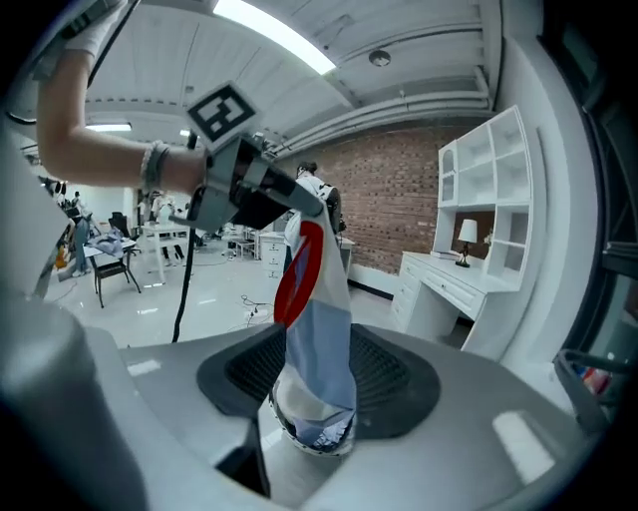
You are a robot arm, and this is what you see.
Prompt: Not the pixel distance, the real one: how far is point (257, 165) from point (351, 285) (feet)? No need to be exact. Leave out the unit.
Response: 8

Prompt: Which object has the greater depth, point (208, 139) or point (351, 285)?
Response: point (351, 285)

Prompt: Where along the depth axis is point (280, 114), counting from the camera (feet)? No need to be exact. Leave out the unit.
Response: 7

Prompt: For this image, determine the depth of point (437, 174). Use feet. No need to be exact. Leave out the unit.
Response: 5

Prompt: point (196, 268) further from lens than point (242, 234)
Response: no

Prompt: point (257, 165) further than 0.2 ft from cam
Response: yes

